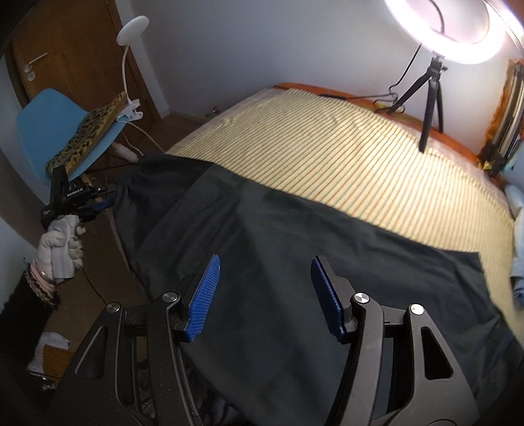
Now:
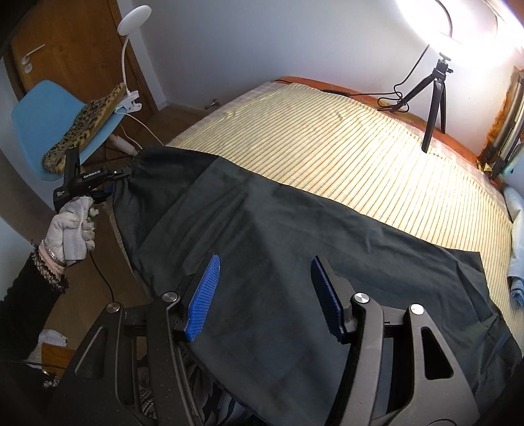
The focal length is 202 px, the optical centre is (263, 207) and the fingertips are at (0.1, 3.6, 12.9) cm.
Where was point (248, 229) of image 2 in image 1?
[239, 233]
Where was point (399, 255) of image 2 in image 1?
[392, 258]
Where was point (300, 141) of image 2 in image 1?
[294, 146]
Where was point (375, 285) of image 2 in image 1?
[366, 288]
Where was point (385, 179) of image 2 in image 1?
[379, 181]
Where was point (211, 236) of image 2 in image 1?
[204, 240]
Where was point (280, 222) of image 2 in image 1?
[271, 226]
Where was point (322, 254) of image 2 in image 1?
[319, 255]
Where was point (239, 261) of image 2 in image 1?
[230, 264]
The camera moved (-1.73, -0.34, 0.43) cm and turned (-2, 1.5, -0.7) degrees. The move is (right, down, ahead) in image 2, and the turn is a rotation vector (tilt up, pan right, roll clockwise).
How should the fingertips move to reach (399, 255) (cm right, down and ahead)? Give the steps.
In image 1: (392, 258)
Lens distortion: too large to triangulate
Depth by eye ≈ 18.8 cm
Right of the camera ≈ 15.5 cm
Down from the camera ≈ 5.5 cm
From the fingertips = (right, down, depth) − fingertips = (15.5, 5.5, 18.8) − (0.1, 3.6, 12.9) = (15.4, 1.9, 5.9) cm
Is that point where the fingertips would close? no
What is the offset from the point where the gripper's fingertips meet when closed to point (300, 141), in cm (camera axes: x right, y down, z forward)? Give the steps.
In image 1: (294, 146)
Lens distortion: too large to triangulate
Depth by eye ≈ 33.3 cm
Right of the camera ≈ 6.5 cm
Down from the camera ≈ -11.5 cm
From the fingertips = (right, down, depth) − fingertips = (6.5, -11.5, 33.3) − (0.1, 3.6, 12.9) = (6.4, -15.1, 20.4) cm
Is that point where the fingertips would close? no
